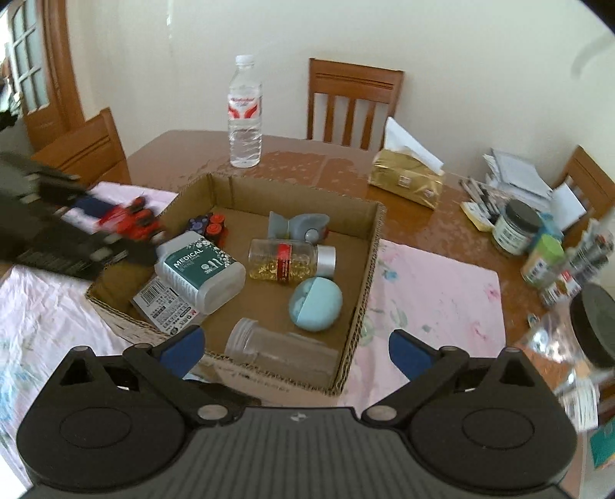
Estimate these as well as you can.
How wide should I open the fingers to get around the pale blue oval case?
=> 5.0 cm.
Out of the pale blue oval case and the cardboard box located at 246,201, which is closer in?
=> The pale blue oval case.
